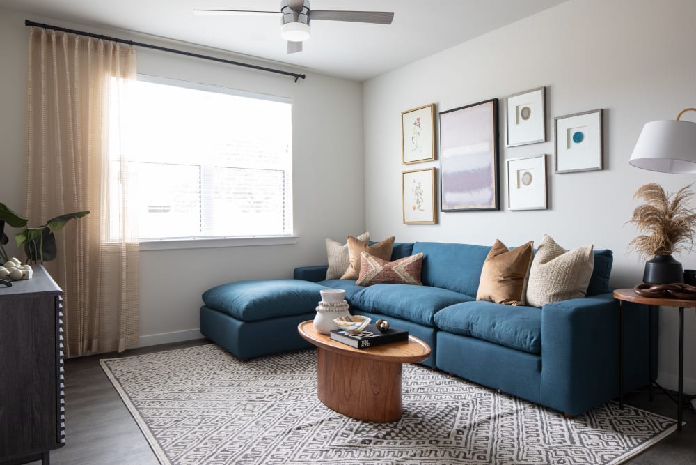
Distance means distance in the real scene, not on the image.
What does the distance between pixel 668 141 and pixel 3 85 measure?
171 inches

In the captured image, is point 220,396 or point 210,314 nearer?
point 220,396

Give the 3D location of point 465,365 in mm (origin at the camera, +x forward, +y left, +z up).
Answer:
(3025, -743, -842)

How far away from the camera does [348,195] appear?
17.6ft

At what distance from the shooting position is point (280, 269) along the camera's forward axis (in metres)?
4.88

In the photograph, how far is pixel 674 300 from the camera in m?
2.34

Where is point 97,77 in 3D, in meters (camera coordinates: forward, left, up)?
(3.81, 2.00, 1.23)

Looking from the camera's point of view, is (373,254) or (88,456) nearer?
(88,456)

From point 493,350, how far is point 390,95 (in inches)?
126

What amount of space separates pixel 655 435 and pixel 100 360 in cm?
365

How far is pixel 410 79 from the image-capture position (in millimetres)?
4867

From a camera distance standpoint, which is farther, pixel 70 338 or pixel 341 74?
pixel 341 74

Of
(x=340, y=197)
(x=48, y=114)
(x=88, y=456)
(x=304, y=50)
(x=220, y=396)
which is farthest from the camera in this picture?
(x=340, y=197)

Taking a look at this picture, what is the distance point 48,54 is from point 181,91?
1.03 m

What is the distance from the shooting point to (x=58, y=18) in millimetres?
3699

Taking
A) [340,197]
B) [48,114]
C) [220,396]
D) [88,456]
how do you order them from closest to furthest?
[88,456] < [220,396] < [48,114] < [340,197]

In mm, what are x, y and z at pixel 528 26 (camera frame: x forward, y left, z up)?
(3740, -1414, 1608)

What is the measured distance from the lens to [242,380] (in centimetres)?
319

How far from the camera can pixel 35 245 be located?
10.9 feet

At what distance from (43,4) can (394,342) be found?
3.45 metres

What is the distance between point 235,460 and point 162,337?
92.4 inches

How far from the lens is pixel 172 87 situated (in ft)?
14.0

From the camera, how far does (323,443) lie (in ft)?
7.43
